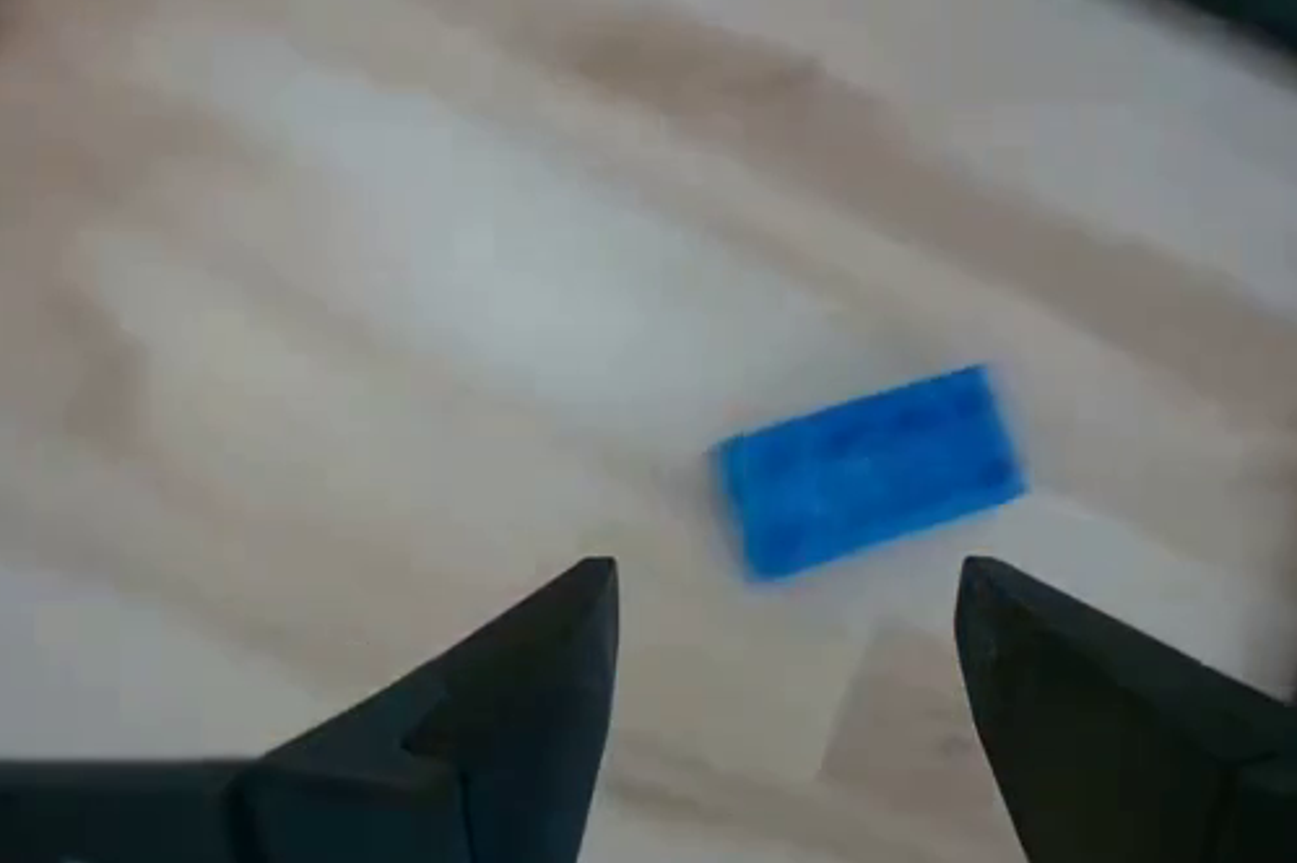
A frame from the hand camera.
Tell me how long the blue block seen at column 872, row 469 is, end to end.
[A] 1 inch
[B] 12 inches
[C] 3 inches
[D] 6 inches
C

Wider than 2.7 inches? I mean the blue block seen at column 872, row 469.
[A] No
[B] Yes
A

